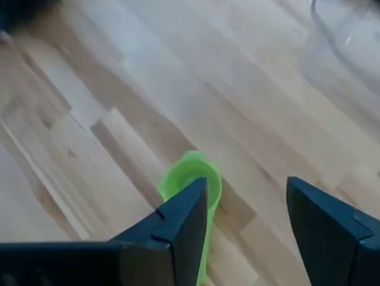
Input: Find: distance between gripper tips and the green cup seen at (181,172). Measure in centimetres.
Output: 20.5 cm
